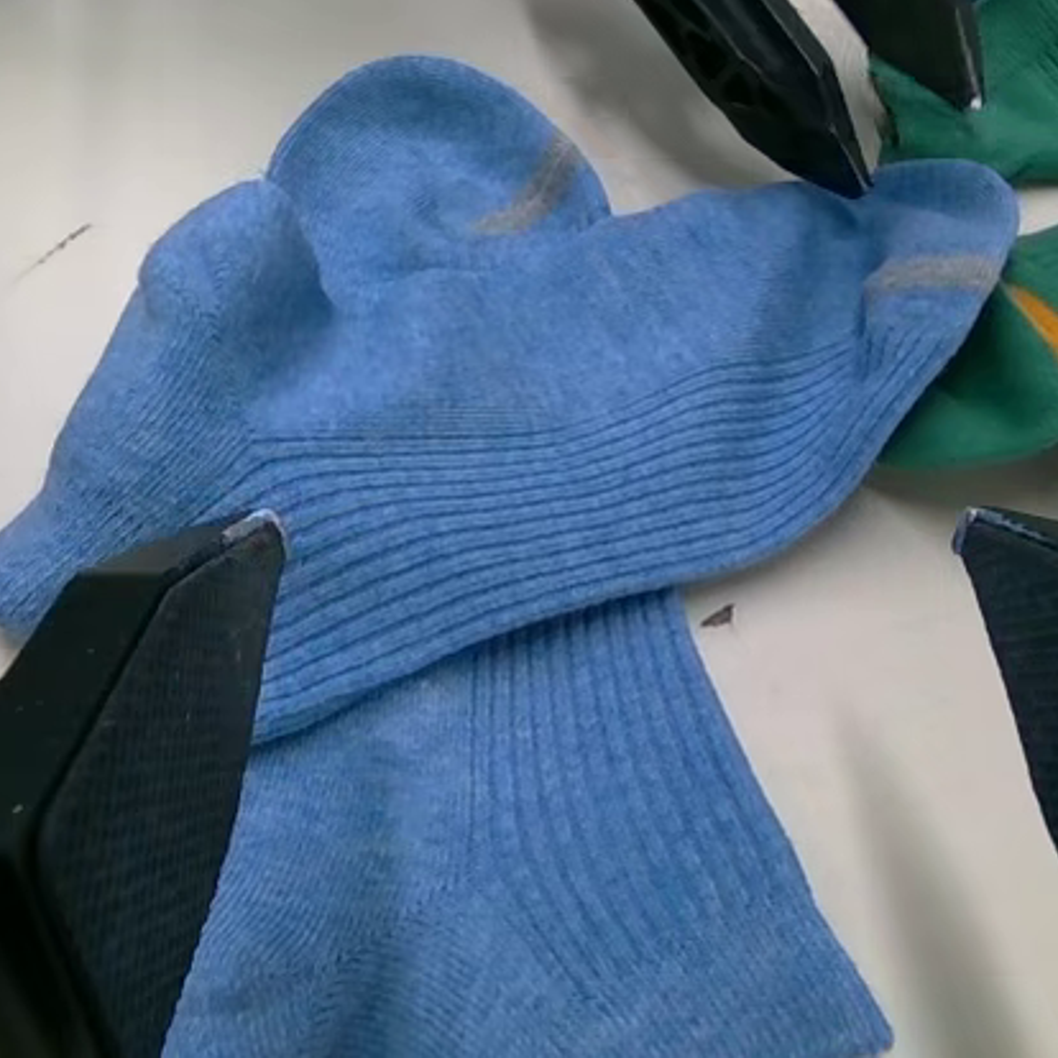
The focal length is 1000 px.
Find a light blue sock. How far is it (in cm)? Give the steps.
Position in the image: (509, 405)
Edges: (183, 221), (770, 553)
Size in the image = √((770 - 183)² + (553 - 221)²) = 674 px
Actual size ≈ 11.6 cm
Distance from the camera = focal length · actual size / size in the image = 1000 · 11.6 / 674 = 17.2 cm
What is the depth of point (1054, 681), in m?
0.086
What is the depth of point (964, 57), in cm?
23.1
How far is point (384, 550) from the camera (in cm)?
16.3
